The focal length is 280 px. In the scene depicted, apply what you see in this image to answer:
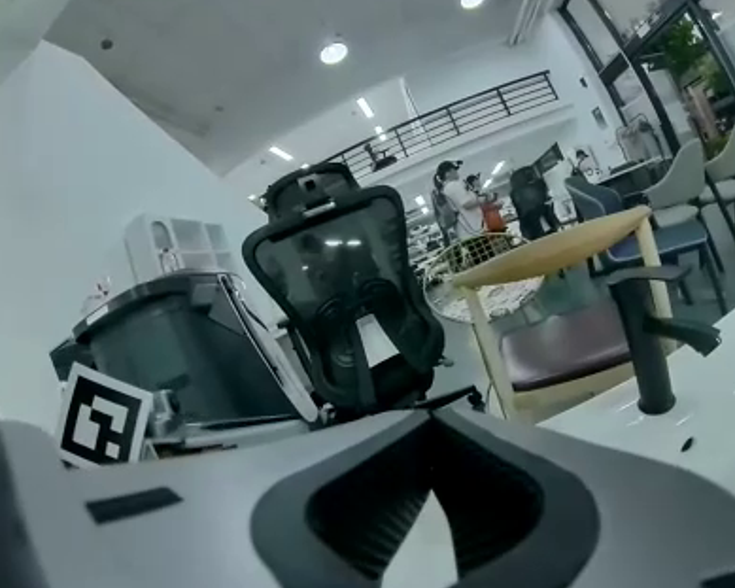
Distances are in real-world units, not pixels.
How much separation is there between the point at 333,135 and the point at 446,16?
3.26m

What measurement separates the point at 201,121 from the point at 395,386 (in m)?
6.77

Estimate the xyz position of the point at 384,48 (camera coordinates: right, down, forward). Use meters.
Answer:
(0.094, -4.670, 4.416)

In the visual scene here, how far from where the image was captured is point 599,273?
5.807 feet

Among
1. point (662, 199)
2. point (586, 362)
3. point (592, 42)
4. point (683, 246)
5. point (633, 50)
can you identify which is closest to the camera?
point (586, 362)

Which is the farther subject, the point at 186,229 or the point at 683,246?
the point at 186,229

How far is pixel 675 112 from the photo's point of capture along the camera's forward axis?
2.17m

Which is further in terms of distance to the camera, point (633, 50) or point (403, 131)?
point (403, 131)

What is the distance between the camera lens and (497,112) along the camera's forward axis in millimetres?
4562

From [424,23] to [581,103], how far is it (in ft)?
11.00

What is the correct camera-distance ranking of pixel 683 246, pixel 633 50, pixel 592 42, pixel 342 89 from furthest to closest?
pixel 342 89
pixel 592 42
pixel 633 50
pixel 683 246

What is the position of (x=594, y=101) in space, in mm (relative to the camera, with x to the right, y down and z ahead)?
(3823, -3431, 3342)

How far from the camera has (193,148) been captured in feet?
18.68

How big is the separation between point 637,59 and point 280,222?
5.53m

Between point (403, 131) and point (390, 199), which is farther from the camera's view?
point (403, 131)

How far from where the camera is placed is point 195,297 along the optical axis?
3.151 feet

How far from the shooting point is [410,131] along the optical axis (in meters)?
5.17

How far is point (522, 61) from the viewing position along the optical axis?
421.9 centimetres

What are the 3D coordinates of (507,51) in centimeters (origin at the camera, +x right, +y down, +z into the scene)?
(264.6, -506.0, 426.2)

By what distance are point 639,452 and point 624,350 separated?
302mm

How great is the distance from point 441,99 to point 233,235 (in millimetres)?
4702

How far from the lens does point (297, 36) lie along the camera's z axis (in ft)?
13.00

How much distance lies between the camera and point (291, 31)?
3828 mm
